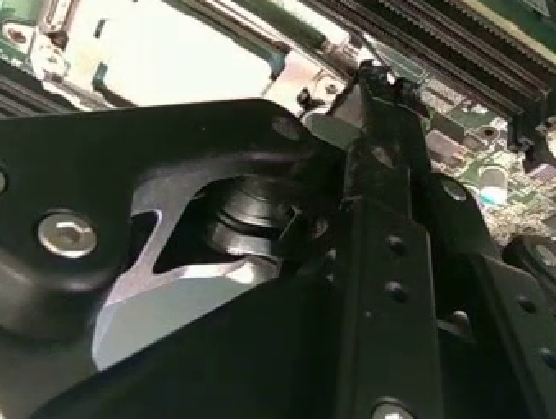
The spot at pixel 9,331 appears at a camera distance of 72 mm.
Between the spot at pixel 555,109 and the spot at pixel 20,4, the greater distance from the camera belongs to the spot at pixel 20,4.
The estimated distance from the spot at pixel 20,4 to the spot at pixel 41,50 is 14 mm.
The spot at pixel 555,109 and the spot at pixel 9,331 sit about 127 mm from each other.
